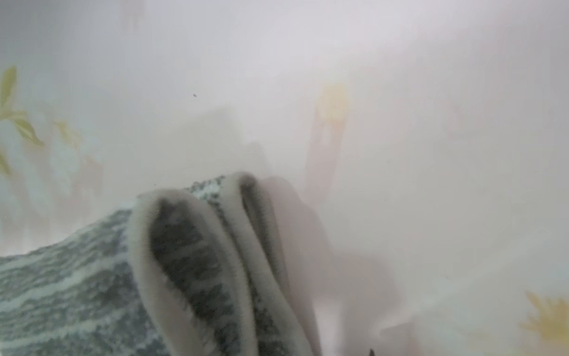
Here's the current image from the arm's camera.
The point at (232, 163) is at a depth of five inches.
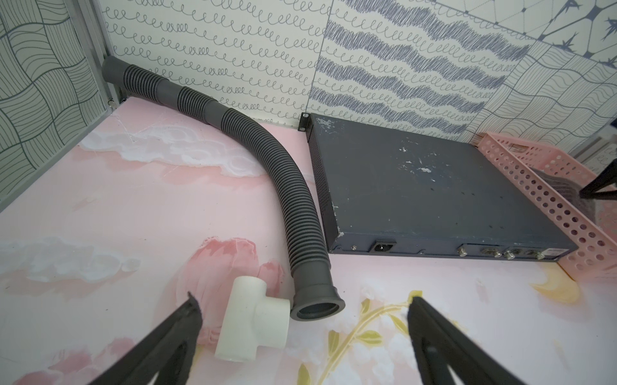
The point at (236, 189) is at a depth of thirteen inches.
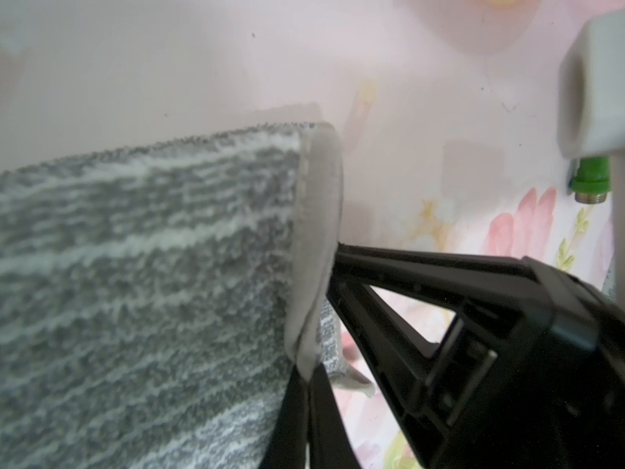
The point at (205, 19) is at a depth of three inches.
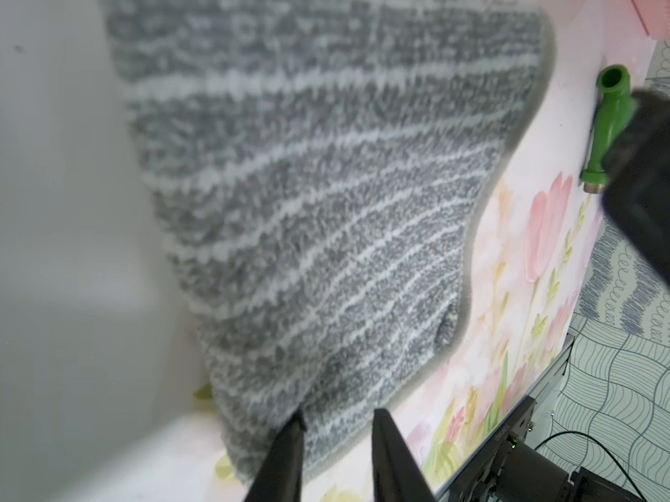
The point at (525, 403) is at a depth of sixteen inches.
